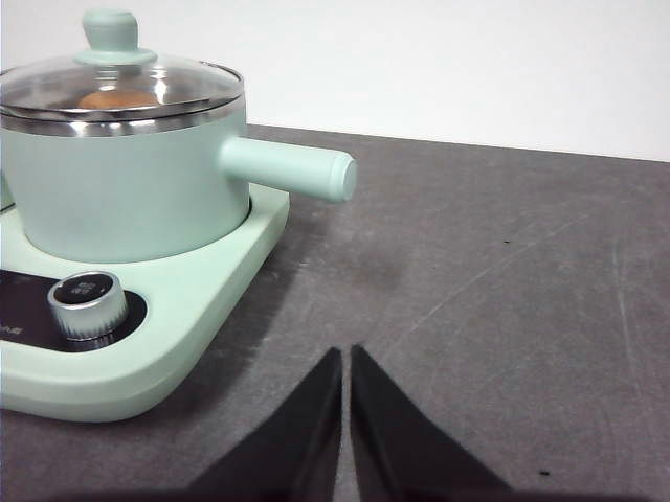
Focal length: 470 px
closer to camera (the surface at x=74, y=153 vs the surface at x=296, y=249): surface at x=74, y=153
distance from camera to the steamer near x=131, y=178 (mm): 268
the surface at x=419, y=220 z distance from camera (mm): 486
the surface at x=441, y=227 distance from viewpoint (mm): 471
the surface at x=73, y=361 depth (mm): 219
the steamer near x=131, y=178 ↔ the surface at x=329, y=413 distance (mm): 223
